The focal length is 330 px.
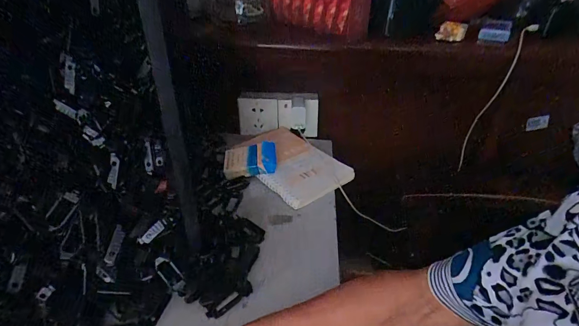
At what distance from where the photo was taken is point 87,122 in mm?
394

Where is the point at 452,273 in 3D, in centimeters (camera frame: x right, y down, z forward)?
(15.7, 10.6, 31.8)

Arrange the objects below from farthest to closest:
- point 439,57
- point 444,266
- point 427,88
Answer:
point 427,88 → point 439,57 → point 444,266

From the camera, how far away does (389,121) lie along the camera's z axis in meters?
0.752

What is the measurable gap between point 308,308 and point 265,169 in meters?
0.294

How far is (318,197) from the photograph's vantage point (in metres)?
0.566

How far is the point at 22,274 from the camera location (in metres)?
0.348

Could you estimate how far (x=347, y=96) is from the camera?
791 mm

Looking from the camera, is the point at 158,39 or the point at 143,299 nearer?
the point at 143,299

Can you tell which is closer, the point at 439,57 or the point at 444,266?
the point at 444,266

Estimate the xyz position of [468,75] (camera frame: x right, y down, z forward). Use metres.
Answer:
(0.363, -0.177, 0.668)

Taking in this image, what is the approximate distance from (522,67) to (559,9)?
4.37 inches

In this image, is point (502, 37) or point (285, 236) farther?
point (502, 37)

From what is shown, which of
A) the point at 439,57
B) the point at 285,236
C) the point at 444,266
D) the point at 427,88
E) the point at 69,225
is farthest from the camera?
the point at 427,88

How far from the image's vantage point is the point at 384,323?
342mm

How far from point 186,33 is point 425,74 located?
1.501ft

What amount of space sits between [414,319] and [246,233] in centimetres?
24.4

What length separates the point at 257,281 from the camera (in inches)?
17.06

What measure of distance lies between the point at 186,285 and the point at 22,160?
0.239m

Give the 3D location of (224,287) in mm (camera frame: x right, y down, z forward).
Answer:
(-81, 155, 411)

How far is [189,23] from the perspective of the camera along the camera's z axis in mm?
538

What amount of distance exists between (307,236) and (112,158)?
11.46 inches

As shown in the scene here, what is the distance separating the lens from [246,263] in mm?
448
